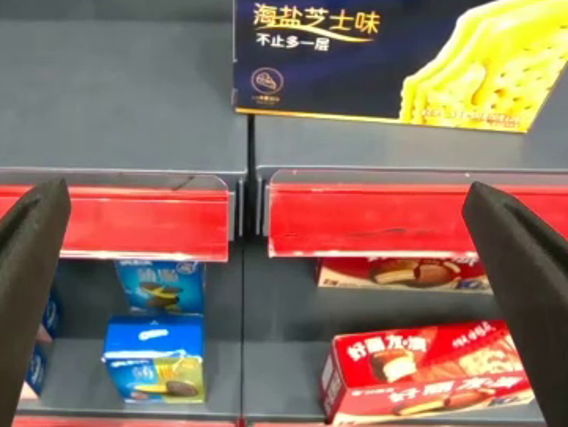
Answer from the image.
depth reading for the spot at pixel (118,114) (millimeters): 282
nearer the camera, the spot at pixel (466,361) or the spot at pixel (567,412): spot at pixel (567,412)
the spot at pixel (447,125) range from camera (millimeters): 285
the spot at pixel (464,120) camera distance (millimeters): 282
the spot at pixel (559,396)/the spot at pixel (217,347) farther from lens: spot at pixel (217,347)
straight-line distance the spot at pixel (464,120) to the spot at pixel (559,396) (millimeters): 208
